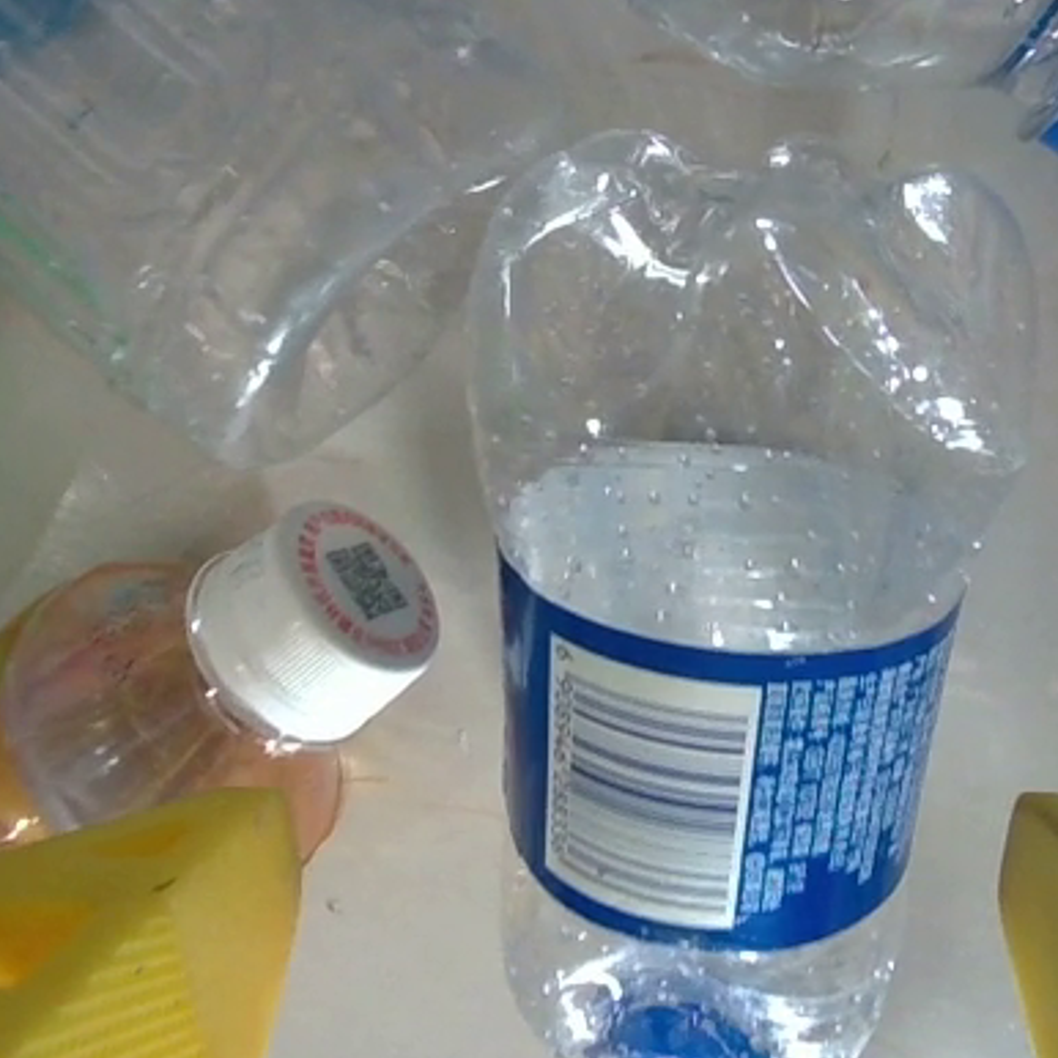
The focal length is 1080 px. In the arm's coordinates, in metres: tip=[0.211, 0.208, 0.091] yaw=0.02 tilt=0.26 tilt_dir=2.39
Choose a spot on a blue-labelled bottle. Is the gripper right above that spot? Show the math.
Blue-labelled bottle: pixel (724, 735)
Spot straight below the gripper: (687, 721)
Gap right in the image ~ 0.004 m
Gap up in the image ~ -0.001 m
Image right, in the arm's axes = (cos(yaw), sin(yaw)) = (cos(0.02), sin(0.02)) = (1.000, 0.020)
Image up, in the arm's axes = (-sin(yaw), cos(yaw)) = (-0.020, 1.000)
Move = gap right * image right + gap up * image up = 0.004 * (1.000, 0.020) + (-0.001) * (-0.020, 1.000) = (0.004, -0.001) m
Goal = tip + move = (0.211, 0.208) + (0.004, -0.001) = (0.215, 0.207) m
Length of the move = sqrt(0.004**2 + (-0.001)**2) = 0.004 m
Lined up (within 0.02 m)? 0.004 < 0.02, so yes
